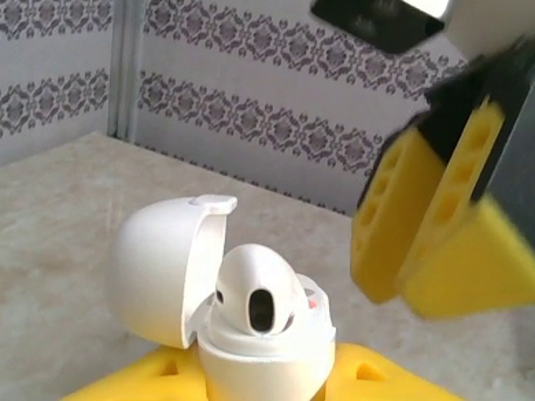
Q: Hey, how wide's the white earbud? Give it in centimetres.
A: 1.4 centimeters
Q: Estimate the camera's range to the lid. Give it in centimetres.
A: 7.8 centimeters
